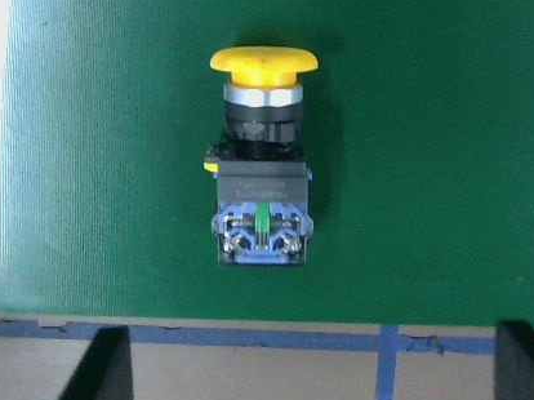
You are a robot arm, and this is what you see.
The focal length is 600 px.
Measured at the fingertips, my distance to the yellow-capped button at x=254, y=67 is 3.7 inches.
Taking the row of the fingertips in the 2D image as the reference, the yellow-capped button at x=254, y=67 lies above it.
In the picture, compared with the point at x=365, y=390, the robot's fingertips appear higher.
